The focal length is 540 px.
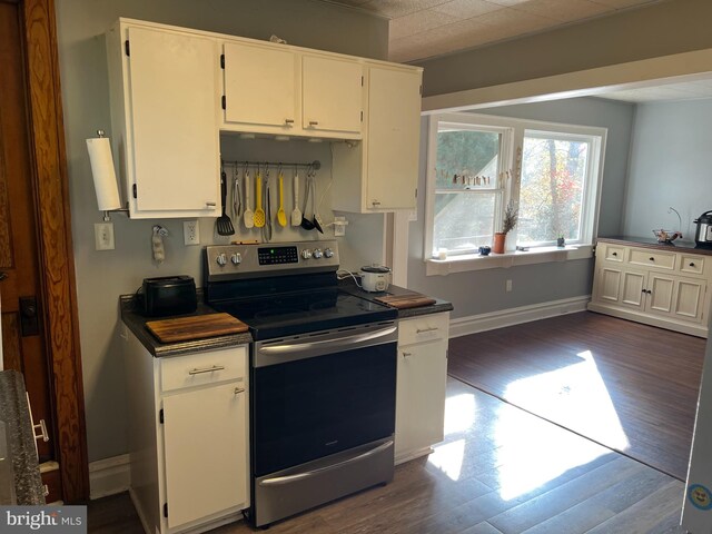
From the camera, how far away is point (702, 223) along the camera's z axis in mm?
5137

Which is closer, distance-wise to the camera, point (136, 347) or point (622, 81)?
point (136, 347)

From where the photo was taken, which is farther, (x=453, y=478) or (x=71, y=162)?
(x=453, y=478)

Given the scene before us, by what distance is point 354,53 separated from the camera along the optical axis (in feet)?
9.43

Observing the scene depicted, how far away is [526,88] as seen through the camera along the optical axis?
3.22 m

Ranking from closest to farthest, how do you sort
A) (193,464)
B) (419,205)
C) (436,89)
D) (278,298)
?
(193,464)
(278,298)
(436,89)
(419,205)

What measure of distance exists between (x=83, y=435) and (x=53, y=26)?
1718mm

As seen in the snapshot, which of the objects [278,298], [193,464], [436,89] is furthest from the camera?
[436,89]

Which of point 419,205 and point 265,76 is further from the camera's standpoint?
point 419,205

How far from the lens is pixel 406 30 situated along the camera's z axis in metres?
3.22

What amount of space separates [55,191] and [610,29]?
2.79m

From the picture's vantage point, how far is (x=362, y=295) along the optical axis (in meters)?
2.74

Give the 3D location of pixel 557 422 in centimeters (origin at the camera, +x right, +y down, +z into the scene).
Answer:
(122, 94, 327)

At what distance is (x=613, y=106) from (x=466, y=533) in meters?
5.16

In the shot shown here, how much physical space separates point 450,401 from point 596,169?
11.9 feet

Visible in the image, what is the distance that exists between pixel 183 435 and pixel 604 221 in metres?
5.53

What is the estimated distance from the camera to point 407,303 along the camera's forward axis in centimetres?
258

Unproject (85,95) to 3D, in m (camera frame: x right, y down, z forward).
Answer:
(-1.12, -0.71, 2.23)

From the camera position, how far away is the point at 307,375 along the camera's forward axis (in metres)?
2.23

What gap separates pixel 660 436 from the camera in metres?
3.11

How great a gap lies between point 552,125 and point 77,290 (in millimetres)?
4603

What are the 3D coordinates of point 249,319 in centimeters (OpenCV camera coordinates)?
(-44, 22, 222)

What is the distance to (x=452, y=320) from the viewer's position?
4.99 meters
